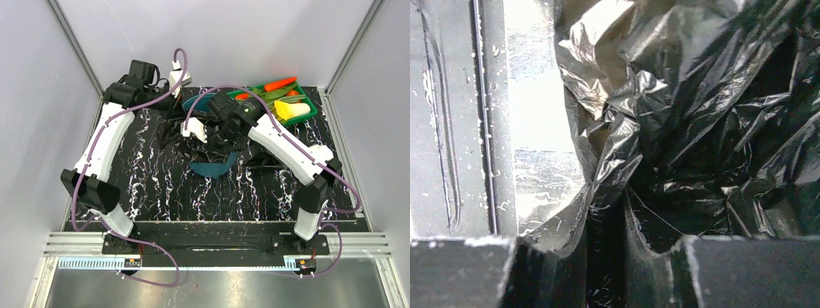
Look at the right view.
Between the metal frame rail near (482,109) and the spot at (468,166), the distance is 0.085 metres.
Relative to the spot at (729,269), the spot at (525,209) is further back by 0.371 metres.
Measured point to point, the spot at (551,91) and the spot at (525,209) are 0.177 metres apart.
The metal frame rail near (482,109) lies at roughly 0.369 metres from the camera.
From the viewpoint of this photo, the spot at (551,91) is 0.359 metres away.
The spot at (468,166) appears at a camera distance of 0.386 metres.
